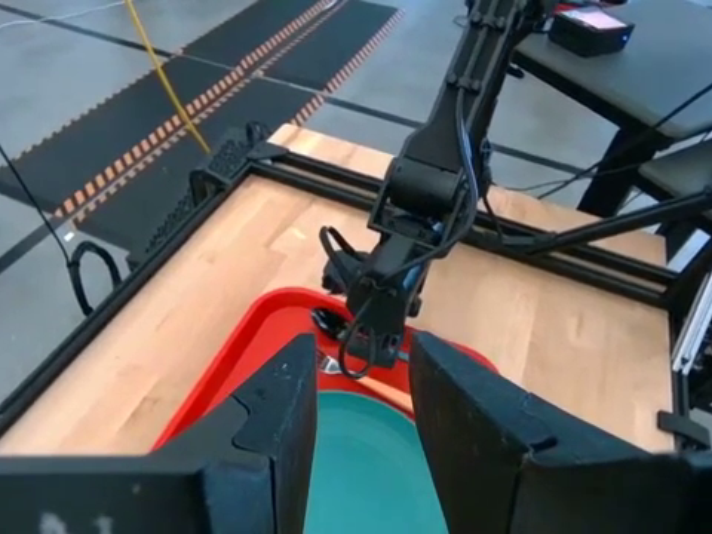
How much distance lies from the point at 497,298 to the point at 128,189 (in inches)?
71.52

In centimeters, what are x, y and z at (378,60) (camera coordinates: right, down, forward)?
(14.1, -132.0, 308.2)

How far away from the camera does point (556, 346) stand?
2.259 feet

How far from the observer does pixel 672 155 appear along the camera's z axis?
922 millimetres

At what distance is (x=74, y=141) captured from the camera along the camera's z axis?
2229 millimetres

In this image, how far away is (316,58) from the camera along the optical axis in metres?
3.027

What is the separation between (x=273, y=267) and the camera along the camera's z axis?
28.78 inches

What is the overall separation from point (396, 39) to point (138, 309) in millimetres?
3148

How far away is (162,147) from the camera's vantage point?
2252 millimetres

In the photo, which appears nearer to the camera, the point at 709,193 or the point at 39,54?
the point at 709,193

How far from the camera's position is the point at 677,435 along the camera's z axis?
613mm

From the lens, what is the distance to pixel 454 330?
0.689m

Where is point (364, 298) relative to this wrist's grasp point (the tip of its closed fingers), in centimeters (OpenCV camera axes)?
(0.4, 1.0, 34.8)

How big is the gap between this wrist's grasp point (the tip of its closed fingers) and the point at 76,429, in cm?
55.9

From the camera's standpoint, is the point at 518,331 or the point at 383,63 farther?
the point at 383,63

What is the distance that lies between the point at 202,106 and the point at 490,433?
277.1 cm

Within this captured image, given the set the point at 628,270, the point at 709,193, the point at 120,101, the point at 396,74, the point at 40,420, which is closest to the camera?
the point at 40,420

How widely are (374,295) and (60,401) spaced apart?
1.346ft

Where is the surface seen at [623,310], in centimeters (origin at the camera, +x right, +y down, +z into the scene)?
(40.2, 6.6, 74.7)

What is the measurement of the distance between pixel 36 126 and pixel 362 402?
2500mm

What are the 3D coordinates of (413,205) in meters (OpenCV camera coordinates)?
(0.054, -0.059, 0.469)

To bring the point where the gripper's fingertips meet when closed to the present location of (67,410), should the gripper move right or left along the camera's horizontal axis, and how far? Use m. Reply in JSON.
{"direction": "left", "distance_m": 0.347}

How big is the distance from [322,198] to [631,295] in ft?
1.700

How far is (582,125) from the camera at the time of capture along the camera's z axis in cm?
274.1

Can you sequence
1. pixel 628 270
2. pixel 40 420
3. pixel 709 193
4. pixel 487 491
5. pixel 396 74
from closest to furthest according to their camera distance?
pixel 487 491 < pixel 40 420 < pixel 709 193 < pixel 628 270 < pixel 396 74

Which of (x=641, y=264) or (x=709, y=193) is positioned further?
(x=641, y=264)

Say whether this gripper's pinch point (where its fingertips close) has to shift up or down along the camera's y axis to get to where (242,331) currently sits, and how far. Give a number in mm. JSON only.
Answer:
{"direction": "down", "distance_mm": 65}
